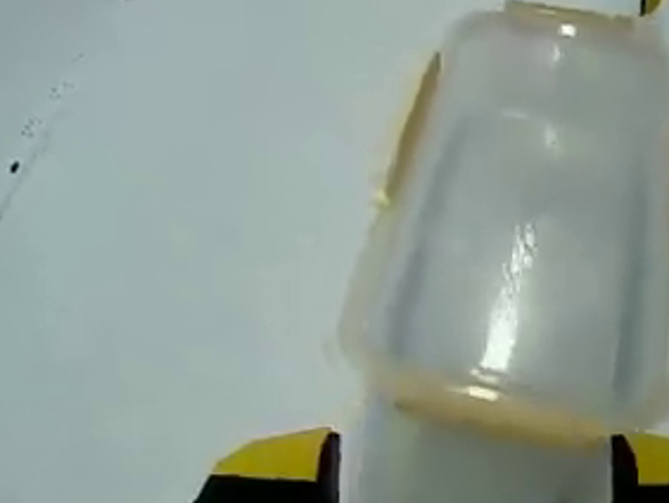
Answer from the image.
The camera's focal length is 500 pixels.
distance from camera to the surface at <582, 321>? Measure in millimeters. 199 mm
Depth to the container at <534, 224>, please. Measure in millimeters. 225 mm
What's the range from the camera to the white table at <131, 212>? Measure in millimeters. 291 mm
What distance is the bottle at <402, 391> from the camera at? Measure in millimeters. not in the image
